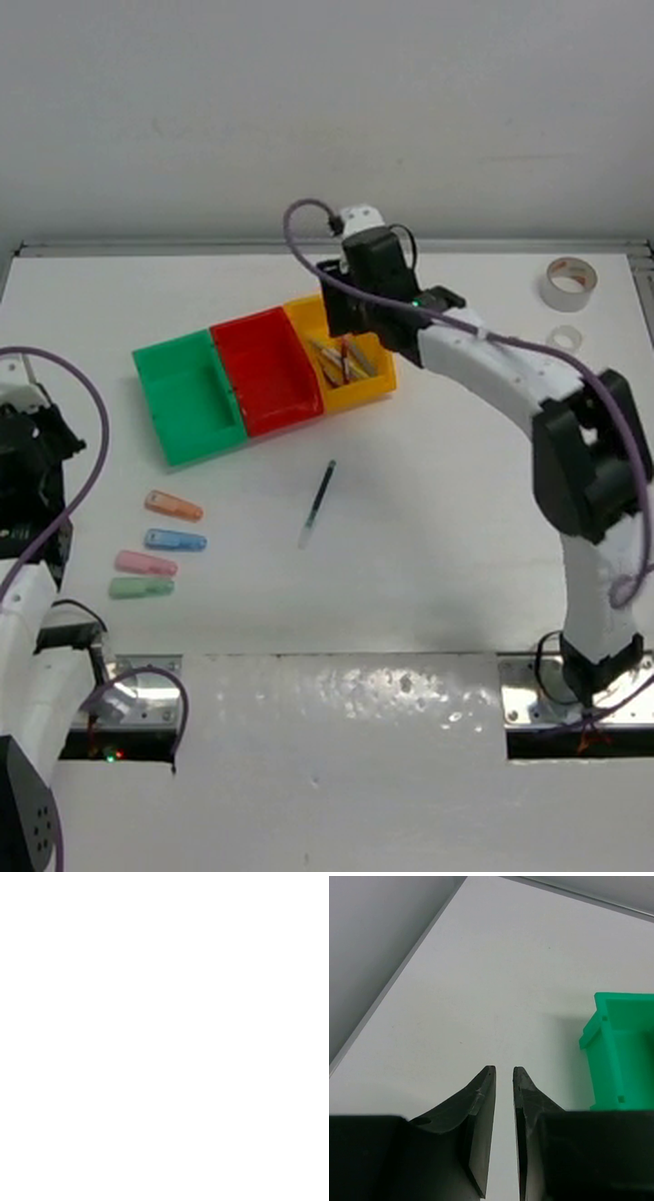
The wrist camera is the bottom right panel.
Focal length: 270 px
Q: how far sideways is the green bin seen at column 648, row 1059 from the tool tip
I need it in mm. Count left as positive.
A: -187
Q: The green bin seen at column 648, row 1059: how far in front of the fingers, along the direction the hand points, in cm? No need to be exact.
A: 13
